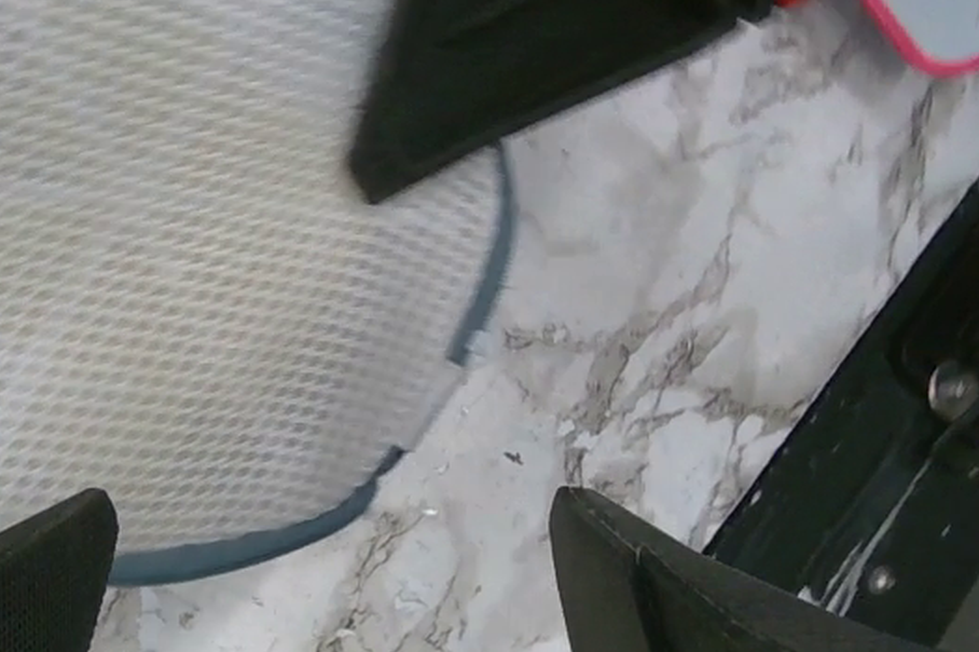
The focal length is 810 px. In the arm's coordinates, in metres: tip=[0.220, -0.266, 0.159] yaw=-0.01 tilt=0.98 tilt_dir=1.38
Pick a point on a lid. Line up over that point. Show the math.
Lid: pixel (530, 27)
Where the gripper would land: (282, 496)
Offset right in the image ≈ 0.038 m
Offset up in the image ≈ 0.094 m
Image right, in the arm's axes = (cos(yaw), sin(yaw)) = (cos(-0.01), sin(-0.01)) = (1.000, -0.010)
Image up, in the arm's axes = (-sin(yaw), cos(yaw)) = (0.010, 1.000)
Move = offset right × image right + offset up × image up = 0.038 × (1.000, -0.010) + 0.094 × (0.010, 1.000) = (0.039, 0.094) m
New position = tip + move = (0.220, -0.266) + (0.039, 0.094) = (0.259, -0.172) m
Distance to move = √(0.039² + 0.094²) = 0.102 m
Lined up already (within 0.02 m)? 0.102 ≥ 0.02, so no
